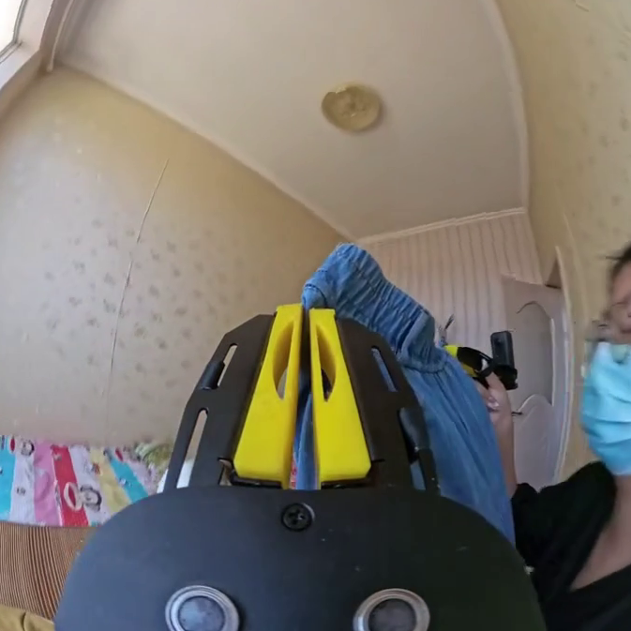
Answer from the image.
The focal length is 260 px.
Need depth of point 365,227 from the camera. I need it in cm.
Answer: 309
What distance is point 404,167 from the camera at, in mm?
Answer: 2076
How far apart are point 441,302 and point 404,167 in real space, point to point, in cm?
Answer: 141
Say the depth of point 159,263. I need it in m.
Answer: 1.61
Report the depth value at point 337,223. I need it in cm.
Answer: 308
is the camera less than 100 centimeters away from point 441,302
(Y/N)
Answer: N
